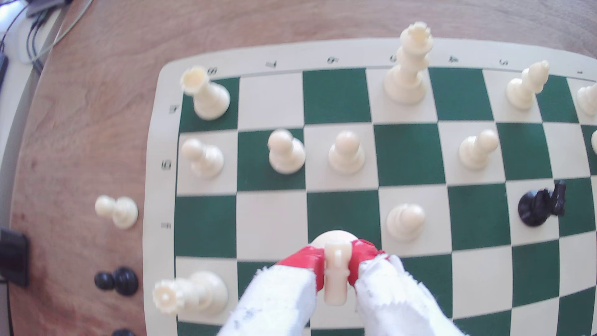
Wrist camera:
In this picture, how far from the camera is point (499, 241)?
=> 0.183 m
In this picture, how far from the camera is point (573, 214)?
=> 0.182 m
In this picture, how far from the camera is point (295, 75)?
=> 0.219 m
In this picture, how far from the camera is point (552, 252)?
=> 0.178 m
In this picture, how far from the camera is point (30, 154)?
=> 0.227 m
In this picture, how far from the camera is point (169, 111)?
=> 0.220 m
